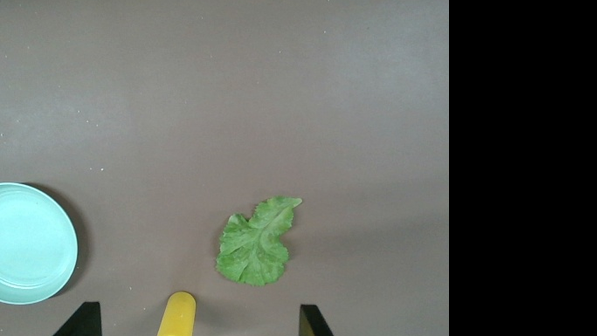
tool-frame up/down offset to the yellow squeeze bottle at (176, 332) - 6.3 inches down.
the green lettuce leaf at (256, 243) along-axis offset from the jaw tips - 14.5 inches.
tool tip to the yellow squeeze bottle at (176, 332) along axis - 10.4 inches.
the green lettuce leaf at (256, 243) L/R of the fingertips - Right.
